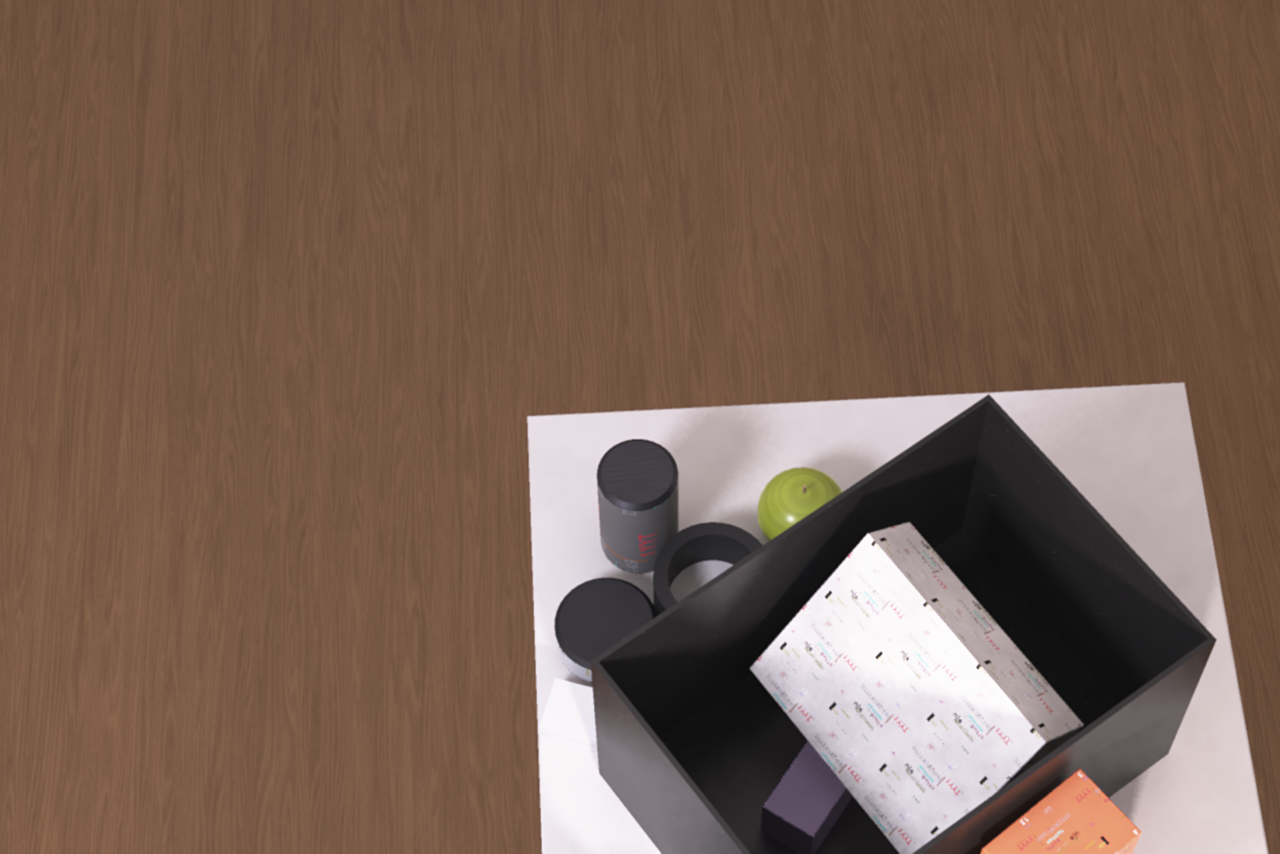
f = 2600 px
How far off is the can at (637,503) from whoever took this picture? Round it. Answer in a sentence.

The can at (637,503) sits about 2.1 m away.

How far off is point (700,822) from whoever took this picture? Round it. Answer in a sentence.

Point (700,822) sits about 1.9 m away.

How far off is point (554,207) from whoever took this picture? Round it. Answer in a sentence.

Point (554,207) sits about 3.2 m away.

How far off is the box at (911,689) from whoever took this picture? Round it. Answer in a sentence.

The box at (911,689) sits about 2.0 m away.

